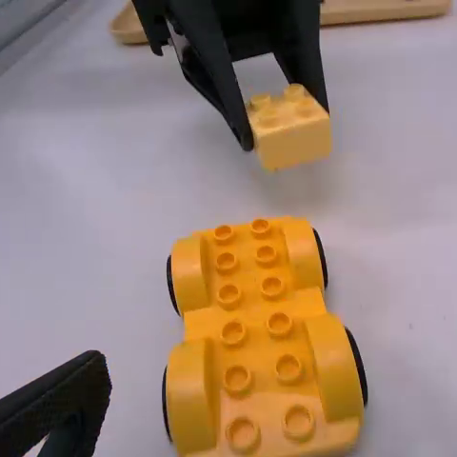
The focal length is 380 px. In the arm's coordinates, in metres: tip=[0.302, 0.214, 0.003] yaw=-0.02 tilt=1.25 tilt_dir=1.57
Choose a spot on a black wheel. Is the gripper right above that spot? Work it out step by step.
Black wheel: pixel (350, 337)
Where the gripper would land: (291, 405)
Gap right in the picture ≈ 0.021 m
Gap up in the picture ≈ 0.022 m
Picture right, in the arm's axes = (cos(yaw), sin(yaw)) = (cos(-0.02), sin(-0.02)) = (1.000, -0.020)
Picture up, in the arm's axes = (-sin(yaw), cos(yaw)) = (0.020, 1.000)
Move = gap right × picture right + gap up × picture up = 0.021 × (1.000, -0.020) + 0.022 × (0.020, 1.000) = (0.021, 0.022) m
Target = tip + move = (0.302, 0.214) + (0.021, 0.022) = (0.323, 0.236) m
Distance to move = √(0.021² + 0.022²) = 0.030 m
Lined up (within 0.02 m)? 0.030 ≥ 0.02, so no
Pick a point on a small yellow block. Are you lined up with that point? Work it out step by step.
Small yellow block: pixel (290, 124)
Where the gripper would land: (291, 405)
Gap right in the picture ≈ 0.003 m
Gap up in the picture ≈ 0.099 m
Picture right, in the arm's axes = (cos(yaw), sin(yaw)) = (cos(-0.02), sin(-0.02)) = (1.000, -0.020)
Picture up, in the arm's axes = (-sin(yaw), cos(yaw)) = (0.020, 1.000)
Move = gap right × picture right + gap up × picture up = 0.003 × (1.000, -0.020) + 0.099 × (0.020, 1.000) = (0.005, 0.099) m
Target = tip + move = (0.302, 0.214) + (0.005, 0.099) = (0.307, 0.313) m
Distance to move = √(0.005² + 0.099²) = 0.099 m
Lined up (within 0.02 m)? 0.099 ≥ 0.02, so no
